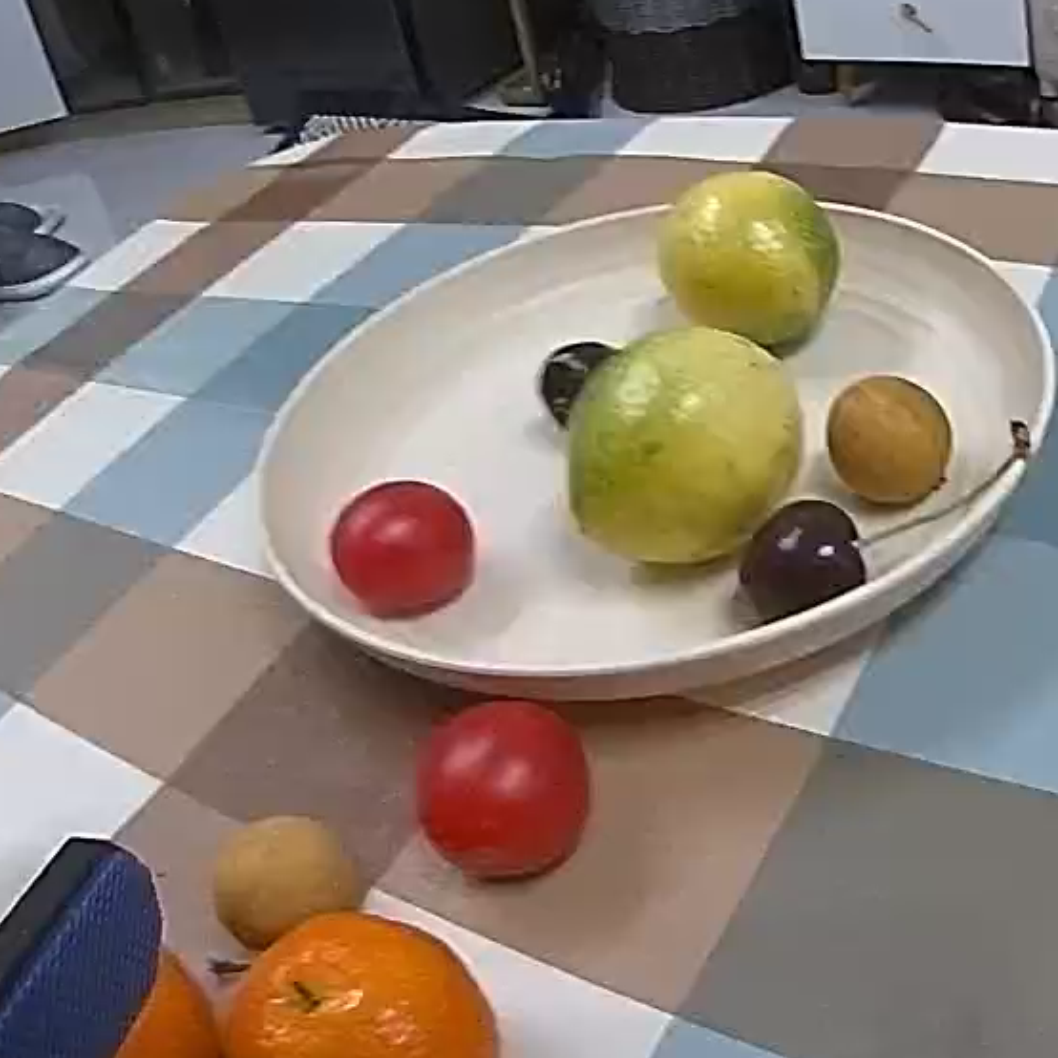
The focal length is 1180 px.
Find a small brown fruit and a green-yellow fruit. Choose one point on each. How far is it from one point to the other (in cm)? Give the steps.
Small brown fruit: pixel (887, 428), depth ≈ 24.8 cm
Green-yellow fruit: pixel (684, 438), depth ≈ 23.1 cm
Offset in the image plane ≈ 4.4 cm
Depth offset = 24.8 - 23.1 = 1.7 cm
Total distance = √(offset in the image plane² + depth offset²) = √(4.4² + 1.7²) = 4.7 cm
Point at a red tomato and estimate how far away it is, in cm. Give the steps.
Pixel: (505, 782)
Opposite edges: (503, 701), (503, 879)
Apparent size = 879 - 701 = 178 px
Real size ≈ 3.1 cm
Depth = focal length · real size / apparent size = 1180 · 3.1 / 178 = 20.6 cm
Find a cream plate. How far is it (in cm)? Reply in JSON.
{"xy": [430, 394], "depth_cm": 33.7}
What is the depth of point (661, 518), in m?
0.238
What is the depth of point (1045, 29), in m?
1.405
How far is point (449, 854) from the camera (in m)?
0.196
